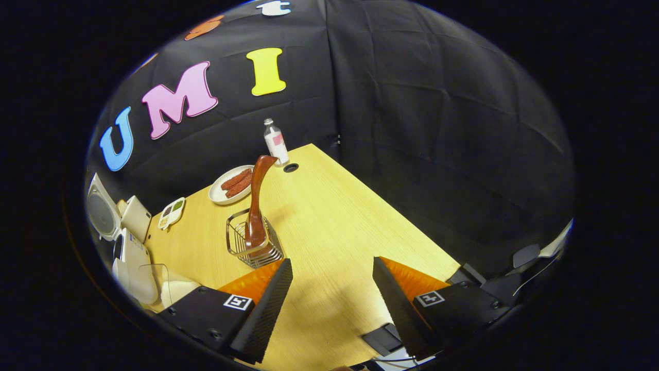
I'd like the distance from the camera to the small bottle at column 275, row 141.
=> I'd estimate 0.514 meters.
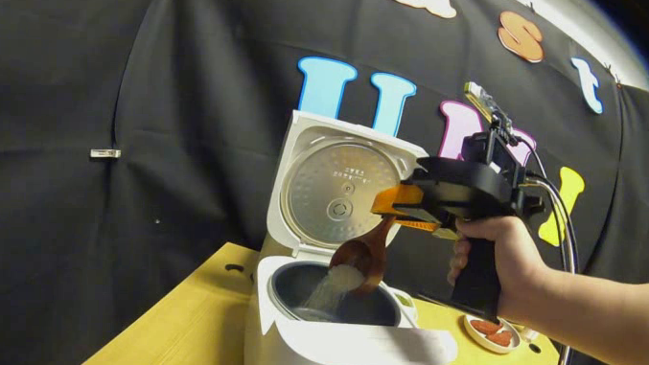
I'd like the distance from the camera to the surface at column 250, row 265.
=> I'd estimate 0.755 meters.
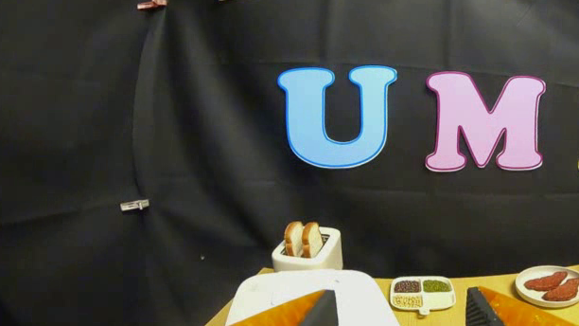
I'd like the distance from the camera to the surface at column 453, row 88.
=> I'd estimate 0.694 meters.
